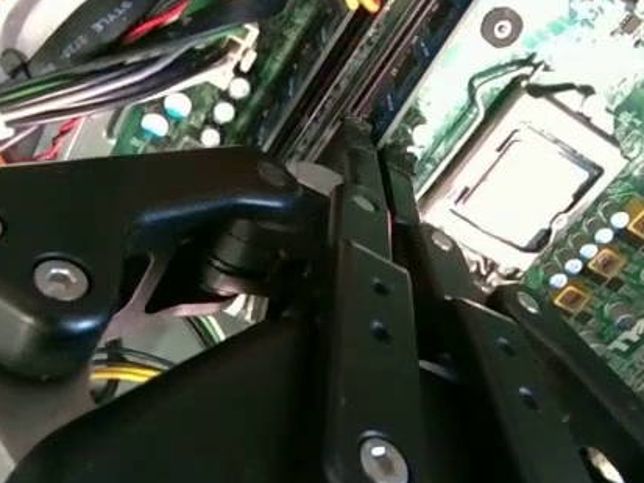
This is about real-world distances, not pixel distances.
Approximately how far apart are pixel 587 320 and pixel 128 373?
0.168m

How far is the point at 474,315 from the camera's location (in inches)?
3.90

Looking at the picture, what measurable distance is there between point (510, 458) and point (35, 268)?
0.197 feet

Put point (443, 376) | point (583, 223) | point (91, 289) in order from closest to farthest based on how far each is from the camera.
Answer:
point (91, 289), point (443, 376), point (583, 223)

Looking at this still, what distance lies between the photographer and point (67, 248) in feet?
0.251

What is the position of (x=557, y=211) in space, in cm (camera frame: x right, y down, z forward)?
(7.7, -1.0, 20.2)

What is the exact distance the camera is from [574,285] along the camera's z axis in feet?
0.720

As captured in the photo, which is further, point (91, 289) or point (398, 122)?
point (398, 122)

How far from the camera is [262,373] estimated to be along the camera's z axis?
0.260ft

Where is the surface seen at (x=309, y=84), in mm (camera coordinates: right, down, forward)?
(-3, -44, 171)

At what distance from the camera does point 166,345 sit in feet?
0.809

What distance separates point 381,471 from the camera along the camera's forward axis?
2.53 inches

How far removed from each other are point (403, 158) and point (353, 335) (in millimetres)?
86

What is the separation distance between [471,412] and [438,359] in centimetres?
1.4

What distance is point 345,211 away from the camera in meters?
0.118

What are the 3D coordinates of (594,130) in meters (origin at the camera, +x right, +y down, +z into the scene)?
(0.083, -0.034, 0.187)

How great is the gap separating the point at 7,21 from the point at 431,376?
16.7cm

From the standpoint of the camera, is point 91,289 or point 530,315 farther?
point 530,315

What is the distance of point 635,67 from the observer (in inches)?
7.08

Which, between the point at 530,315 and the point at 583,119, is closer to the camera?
the point at 530,315

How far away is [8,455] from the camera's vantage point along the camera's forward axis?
0.063m

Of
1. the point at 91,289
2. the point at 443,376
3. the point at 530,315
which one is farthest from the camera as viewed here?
the point at 530,315
